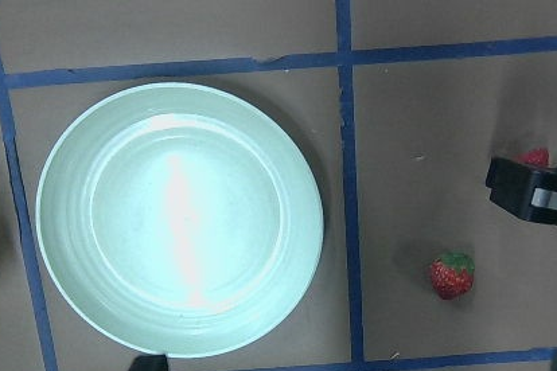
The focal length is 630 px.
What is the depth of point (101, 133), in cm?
42.8
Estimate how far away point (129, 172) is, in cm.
44.3
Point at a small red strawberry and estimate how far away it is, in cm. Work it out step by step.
Pixel: (451, 272)
Edge pixels: (452, 253), (452, 299)
Apparent size = 299 - 253 = 46 px
Physical size ≈ 3.3 cm
Distance = focal length × physical size / apparent size = 630 × 3.3 / 46 = 45.2 cm
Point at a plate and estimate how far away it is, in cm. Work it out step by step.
Pixel: (182, 215)
Edge pixels: (36, 220), (322, 220)
Apparent size = 322 - 36 = 286 px
Physical size ≈ 19.7 cm
Distance = focal length × physical size / apparent size = 630 × 19.7 / 286 = 43.4 cm
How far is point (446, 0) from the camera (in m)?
0.424
